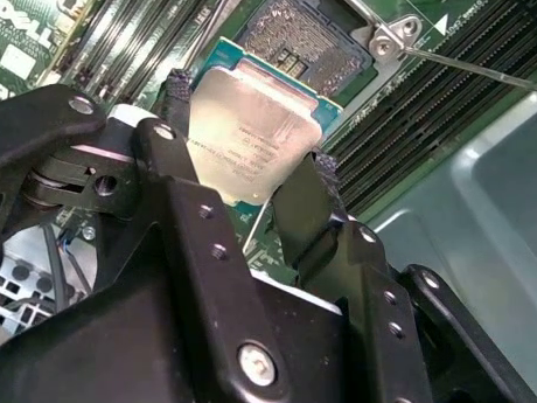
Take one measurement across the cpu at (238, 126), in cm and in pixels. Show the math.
Actual size ≈ 4.1 cm
Edge pixels: (190, 97), (297, 163)
Size in the image = √((297 − 190)² + (163 − 97)²) = 126 px
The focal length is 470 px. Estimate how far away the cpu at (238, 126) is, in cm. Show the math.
Depth = focal length × actual size / size in the image = 470 × 4.1 / 126 = 15.3 cm
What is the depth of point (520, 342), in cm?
15.0
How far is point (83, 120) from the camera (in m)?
0.100
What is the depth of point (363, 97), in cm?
20.3
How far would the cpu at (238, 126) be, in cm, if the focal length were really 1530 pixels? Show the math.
Depth = focal length × actual size / size in the image = 1530 × 4.1 / 126 = 49.8 cm
